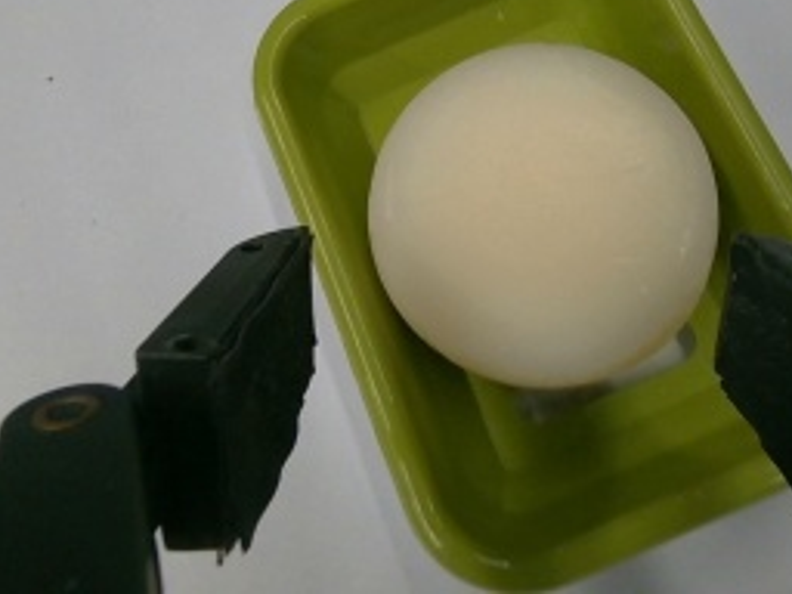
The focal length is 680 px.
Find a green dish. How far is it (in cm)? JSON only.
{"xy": [338, 85], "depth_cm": 16.1}
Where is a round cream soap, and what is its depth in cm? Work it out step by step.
Location: (542, 208)
Edge pixels: (369, 216), (719, 216)
Size in the image = 719 − 369 = 350 px
Physical size ≈ 6.5 cm
Depth = focal length × physical size ÷ size in the image = 680 × 6.5 ÷ 350 = 12.6 cm
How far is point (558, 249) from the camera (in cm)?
11.7
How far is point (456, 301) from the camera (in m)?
0.12
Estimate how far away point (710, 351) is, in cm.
14.8
